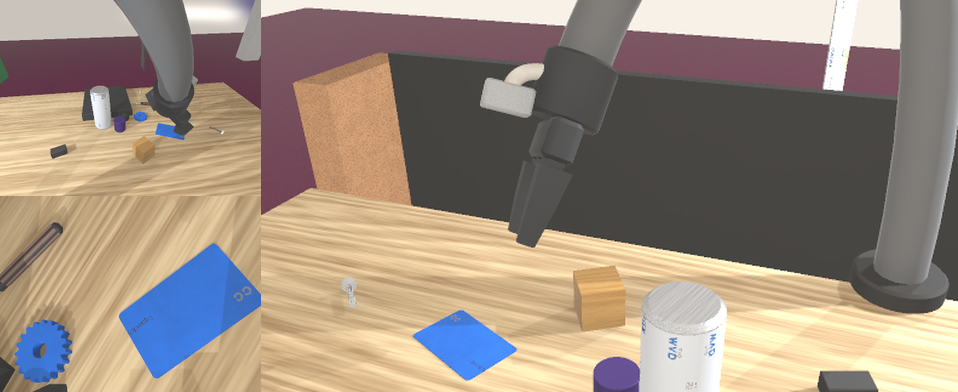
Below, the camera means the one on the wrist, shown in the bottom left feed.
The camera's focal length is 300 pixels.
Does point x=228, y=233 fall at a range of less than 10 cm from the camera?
Nope.
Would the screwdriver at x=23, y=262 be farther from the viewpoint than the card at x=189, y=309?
Yep.
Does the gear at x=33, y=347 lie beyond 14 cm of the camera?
Yep.
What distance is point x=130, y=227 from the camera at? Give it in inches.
Approximately 9.5 in.
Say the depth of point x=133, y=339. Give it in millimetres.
Approximately 211 mm.
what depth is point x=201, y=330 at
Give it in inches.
Approximately 7.6 in.
